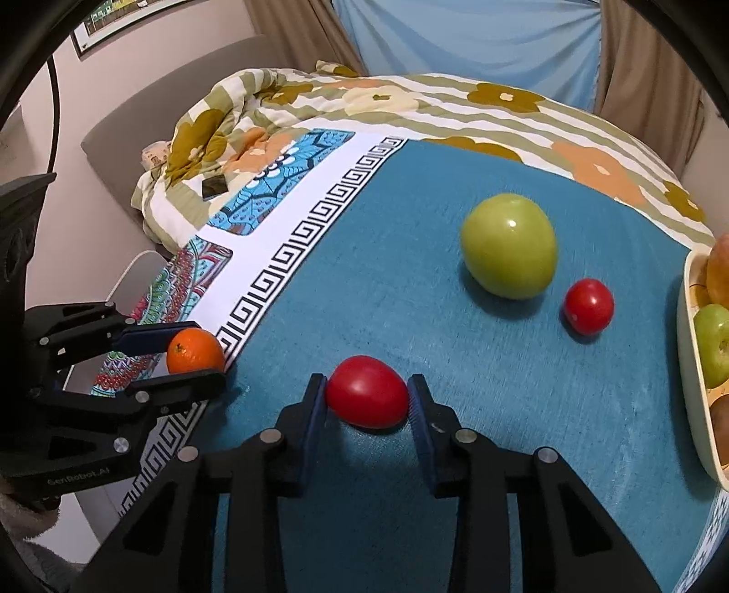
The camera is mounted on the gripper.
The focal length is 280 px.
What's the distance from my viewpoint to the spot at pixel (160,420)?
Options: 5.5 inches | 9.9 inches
5.5 inches
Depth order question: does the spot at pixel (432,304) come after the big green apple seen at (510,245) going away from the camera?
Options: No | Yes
Yes
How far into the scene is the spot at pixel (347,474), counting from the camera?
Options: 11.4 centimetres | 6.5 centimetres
11.4 centimetres
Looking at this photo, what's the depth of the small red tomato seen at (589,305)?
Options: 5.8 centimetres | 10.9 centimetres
10.9 centimetres
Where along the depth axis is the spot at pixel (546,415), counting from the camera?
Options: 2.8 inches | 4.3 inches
4.3 inches
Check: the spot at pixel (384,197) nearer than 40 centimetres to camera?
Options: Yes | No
Yes
